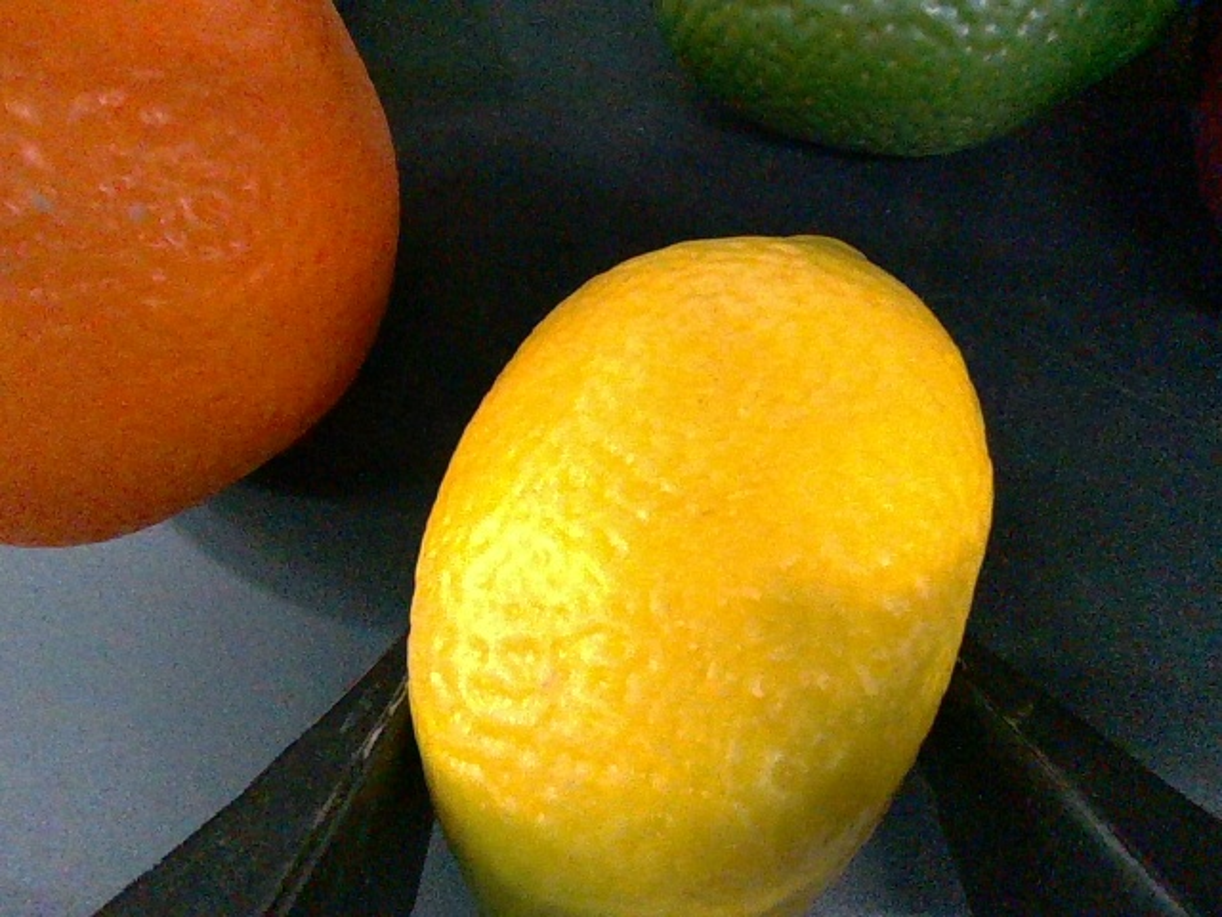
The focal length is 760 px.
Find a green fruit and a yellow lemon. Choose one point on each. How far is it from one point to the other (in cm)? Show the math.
Green fruit: pixel (898, 69), depth ~ 9.5 cm
Yellow lemon: pixel (709, 593), depth ~ 6.4 cm
Difference across the image ~ 6.7 cm
Depth difference = 9.5 - 6.4 = 3.1 cm
Straight-line distance = sqrt(difference across the image**2 + depth difference**2) = sqrt(6.7**2 + 3.1**2) = 7.4 cm
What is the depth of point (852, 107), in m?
0.103
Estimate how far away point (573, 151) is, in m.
0.145
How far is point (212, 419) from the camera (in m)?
0.086
